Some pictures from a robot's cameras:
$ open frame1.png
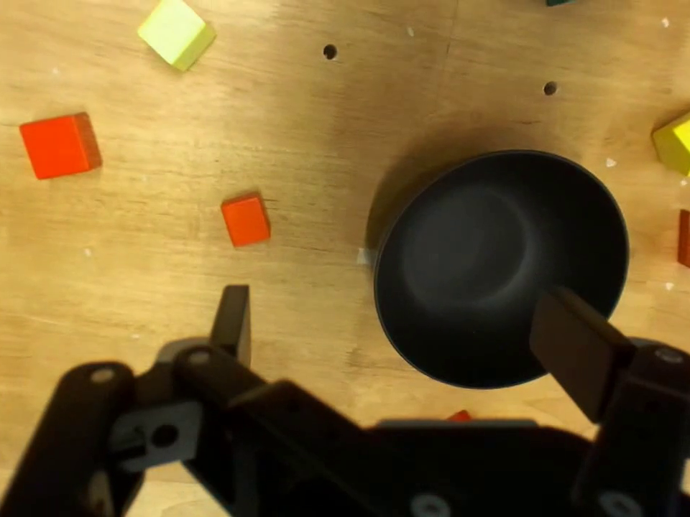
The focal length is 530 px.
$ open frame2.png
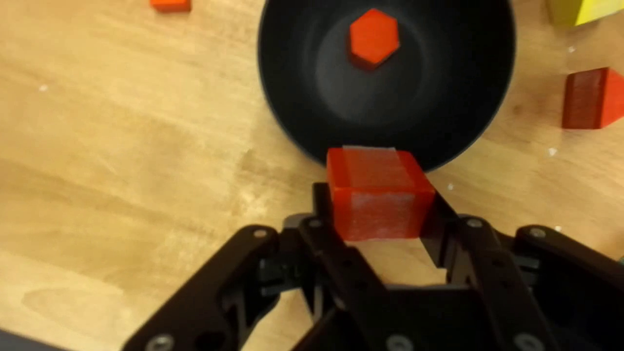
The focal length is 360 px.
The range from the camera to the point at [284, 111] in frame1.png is 372 millimetres.
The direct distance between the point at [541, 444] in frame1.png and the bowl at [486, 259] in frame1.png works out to 339 millimetres.
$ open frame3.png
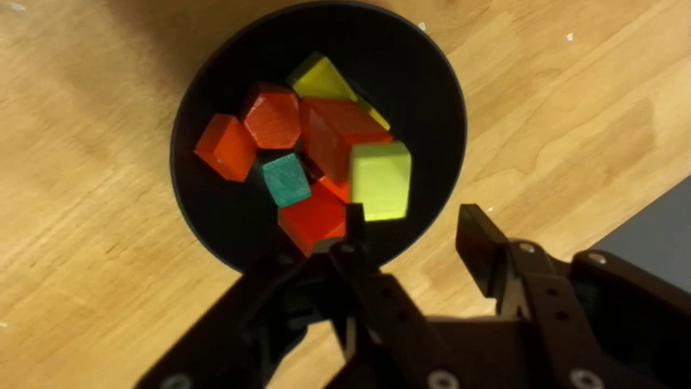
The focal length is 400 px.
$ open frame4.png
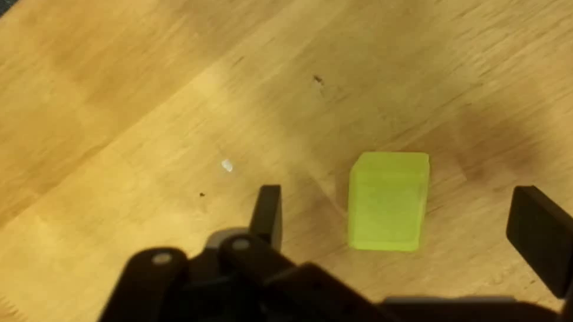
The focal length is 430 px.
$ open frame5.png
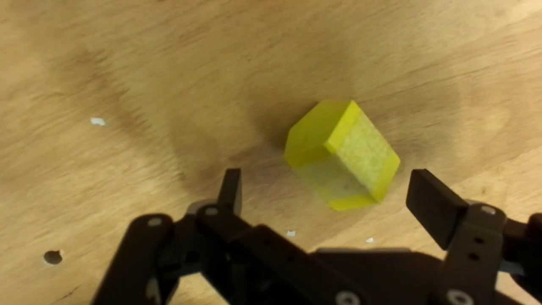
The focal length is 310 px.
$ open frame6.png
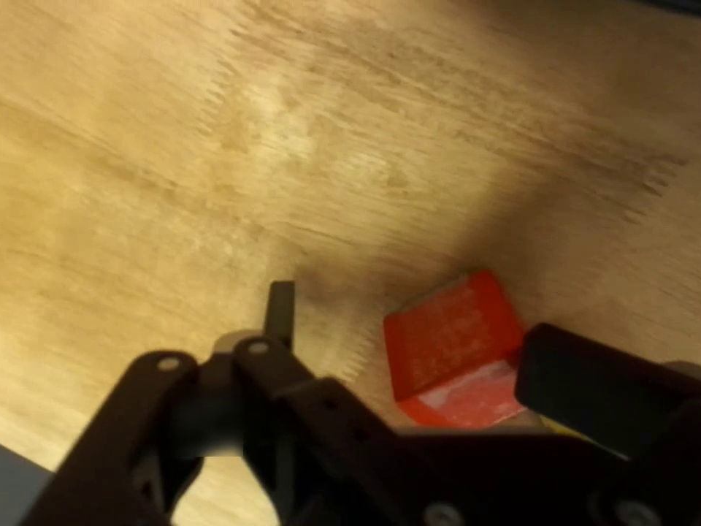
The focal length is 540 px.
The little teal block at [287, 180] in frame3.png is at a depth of 250 millimetres.
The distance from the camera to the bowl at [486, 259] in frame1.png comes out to 423 millimetres.
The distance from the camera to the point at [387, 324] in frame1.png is 365 millimetres.
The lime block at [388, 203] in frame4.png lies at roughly 160 millimetres from the camera.
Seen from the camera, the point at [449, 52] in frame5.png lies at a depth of 159 millimetres.
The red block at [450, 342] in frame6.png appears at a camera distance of 161 millimetres.
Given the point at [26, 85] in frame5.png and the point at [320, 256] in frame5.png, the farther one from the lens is the point at [26, 85] in frame5.png.
